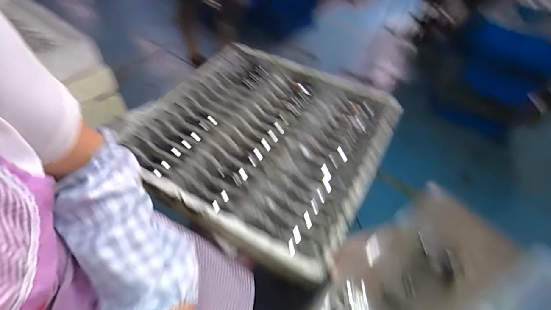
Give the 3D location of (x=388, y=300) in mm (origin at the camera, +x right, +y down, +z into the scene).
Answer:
(159, 206, 408)

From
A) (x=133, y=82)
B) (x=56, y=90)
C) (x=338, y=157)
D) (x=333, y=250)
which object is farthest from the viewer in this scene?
(x=133, y=82)

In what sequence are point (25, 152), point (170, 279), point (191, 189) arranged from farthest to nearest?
point (191, 189), point (170, 279), point (25, 152)

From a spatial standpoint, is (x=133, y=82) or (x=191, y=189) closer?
(x=191, y=189)

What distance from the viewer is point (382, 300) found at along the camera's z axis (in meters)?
0.411

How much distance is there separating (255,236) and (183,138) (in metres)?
0.327

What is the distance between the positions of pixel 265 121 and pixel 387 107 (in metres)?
0.341

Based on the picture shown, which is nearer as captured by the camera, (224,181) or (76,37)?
(224,181)

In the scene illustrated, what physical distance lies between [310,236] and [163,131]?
44.2cm

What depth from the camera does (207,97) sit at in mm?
813

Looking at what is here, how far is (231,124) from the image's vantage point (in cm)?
73.2

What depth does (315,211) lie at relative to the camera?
1.987 feet

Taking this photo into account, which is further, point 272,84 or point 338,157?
point 272,84

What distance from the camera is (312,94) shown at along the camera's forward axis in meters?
0.860

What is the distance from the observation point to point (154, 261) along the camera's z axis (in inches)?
13.30

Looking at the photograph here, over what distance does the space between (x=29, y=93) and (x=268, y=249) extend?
0.399m

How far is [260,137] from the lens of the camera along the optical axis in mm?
730

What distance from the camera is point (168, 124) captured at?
73.6 cm

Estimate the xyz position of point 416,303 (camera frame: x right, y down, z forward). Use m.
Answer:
(0.191, 0.202, 0.392)

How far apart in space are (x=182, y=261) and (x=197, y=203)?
233 millimetres

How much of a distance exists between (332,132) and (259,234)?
0.350 m

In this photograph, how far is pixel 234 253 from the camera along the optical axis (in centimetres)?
59.4

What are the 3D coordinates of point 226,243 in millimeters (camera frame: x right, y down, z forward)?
(-101, 183, 596)
